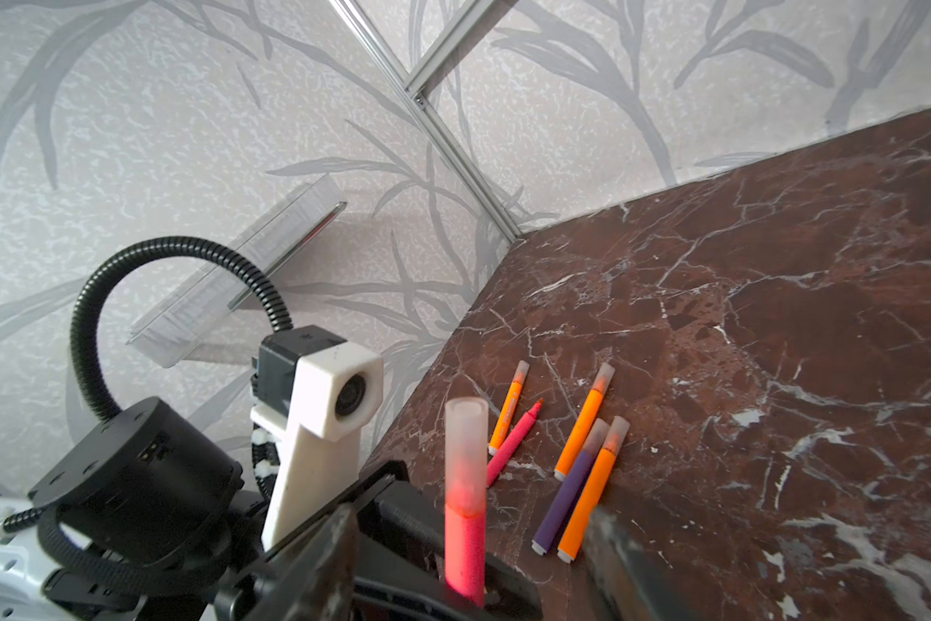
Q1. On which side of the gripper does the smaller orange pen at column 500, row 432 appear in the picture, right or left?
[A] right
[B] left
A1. [A] right

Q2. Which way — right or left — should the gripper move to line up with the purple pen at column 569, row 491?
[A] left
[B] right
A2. [B] right

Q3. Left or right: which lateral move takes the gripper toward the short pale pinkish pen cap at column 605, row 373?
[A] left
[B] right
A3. [B] right

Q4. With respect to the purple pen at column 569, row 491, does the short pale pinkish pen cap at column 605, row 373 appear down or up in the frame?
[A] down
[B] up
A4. [B] up

